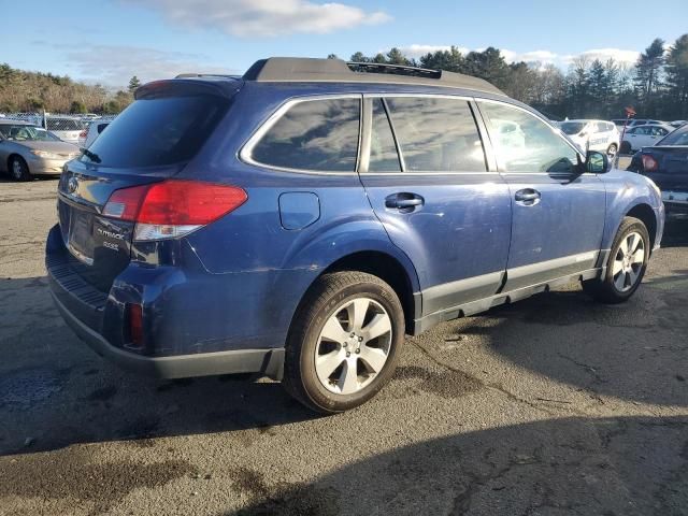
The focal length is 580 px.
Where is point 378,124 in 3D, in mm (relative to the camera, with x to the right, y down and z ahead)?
(204, -782, 3393)

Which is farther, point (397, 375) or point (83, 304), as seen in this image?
point (397, 375)

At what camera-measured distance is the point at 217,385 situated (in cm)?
362

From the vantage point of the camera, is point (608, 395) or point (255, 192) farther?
point (608, 395)

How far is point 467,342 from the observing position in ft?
14.3

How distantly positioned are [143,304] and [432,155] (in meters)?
1.98

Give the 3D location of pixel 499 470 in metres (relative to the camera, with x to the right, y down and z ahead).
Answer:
(0.74, 1.01, 2.75)

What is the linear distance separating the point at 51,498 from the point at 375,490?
1422mm

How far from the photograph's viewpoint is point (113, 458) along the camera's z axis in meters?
2.83

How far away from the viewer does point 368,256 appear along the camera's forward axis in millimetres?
3275

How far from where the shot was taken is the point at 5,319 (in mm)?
4551

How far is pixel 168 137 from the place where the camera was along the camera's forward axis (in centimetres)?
296

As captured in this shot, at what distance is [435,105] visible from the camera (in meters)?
3.74

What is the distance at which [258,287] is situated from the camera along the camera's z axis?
2.79m

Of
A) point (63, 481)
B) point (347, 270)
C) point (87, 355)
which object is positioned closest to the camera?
point (63, 481)

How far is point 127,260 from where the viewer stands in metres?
2.74

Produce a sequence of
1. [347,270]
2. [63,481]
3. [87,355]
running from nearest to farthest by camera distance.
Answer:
[63,481], [347,270], [87,355]

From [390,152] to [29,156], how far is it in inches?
532

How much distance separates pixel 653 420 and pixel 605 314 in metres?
1.91

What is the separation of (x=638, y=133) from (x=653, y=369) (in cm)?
2958

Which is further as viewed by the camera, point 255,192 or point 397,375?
point 397,375

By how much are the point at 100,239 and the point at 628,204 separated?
4202 millimetres

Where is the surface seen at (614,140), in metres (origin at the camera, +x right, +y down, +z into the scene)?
(11.30, -4.92, 24.25)
